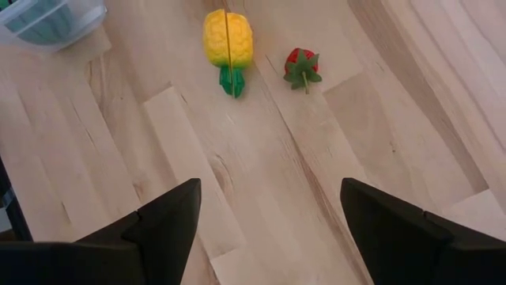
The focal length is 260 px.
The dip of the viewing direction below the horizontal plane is 81 deg.
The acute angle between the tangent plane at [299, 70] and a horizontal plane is 41 deg.
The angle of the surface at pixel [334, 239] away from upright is 90 deg.
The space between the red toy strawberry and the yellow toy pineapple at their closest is 0.032 metres.
